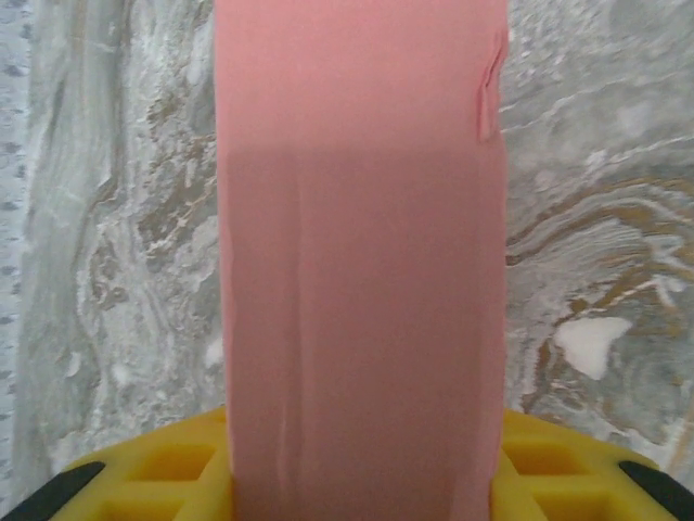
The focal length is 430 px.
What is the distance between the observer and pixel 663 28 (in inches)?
4.59

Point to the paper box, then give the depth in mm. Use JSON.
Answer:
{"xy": [360, 240], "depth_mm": 59}

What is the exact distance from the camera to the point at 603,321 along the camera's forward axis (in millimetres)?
132

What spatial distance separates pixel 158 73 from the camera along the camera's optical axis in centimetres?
23.8

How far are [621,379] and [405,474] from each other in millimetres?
103

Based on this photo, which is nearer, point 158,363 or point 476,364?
point 476,364

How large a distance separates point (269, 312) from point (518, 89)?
0.12 meters

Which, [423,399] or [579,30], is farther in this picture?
[579,30]

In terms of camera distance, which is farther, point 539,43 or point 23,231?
point 23,231

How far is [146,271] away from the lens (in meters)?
0.26

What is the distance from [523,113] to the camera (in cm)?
13.8

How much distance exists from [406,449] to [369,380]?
0.01 metres

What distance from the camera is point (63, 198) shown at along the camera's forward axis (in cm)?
31.4

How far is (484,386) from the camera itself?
6.1 centimetres

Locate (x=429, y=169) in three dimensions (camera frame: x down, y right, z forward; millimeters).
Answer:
(-13, 11, 58)

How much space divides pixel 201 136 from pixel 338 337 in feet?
0.65

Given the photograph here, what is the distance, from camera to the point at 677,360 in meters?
0.12

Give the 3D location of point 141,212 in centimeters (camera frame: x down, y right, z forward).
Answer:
(-3.0, -13.0, 26.1)
